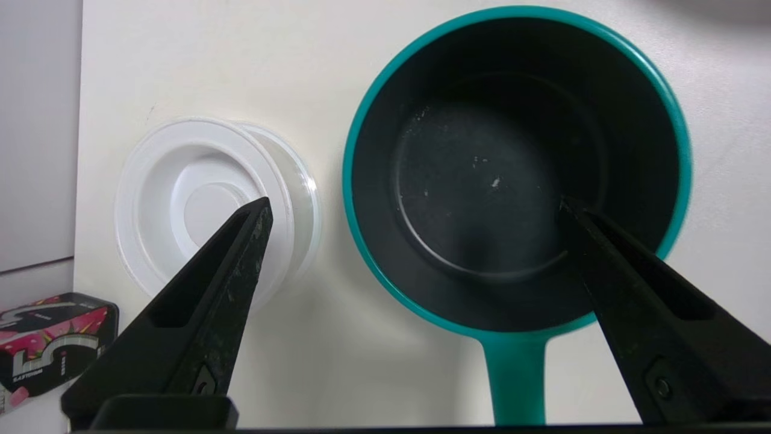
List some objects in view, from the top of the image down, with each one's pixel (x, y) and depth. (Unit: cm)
1. teal saucepan: [461, 155], 19.2 cm
2. white plastic container: [186, 177], 20.8 cm

